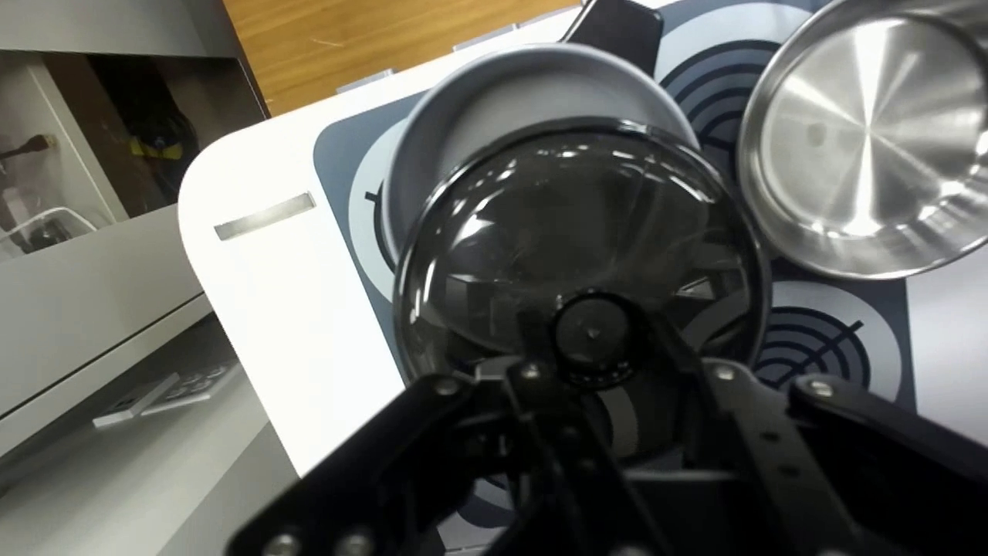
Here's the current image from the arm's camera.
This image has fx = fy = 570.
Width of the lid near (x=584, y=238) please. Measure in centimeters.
Looks like 7.6 centimeters.
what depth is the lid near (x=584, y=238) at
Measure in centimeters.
It's roughly 16.7 centimeters from the lens.
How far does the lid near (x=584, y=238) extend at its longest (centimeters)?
It measures roughly 10.8 centimeters.
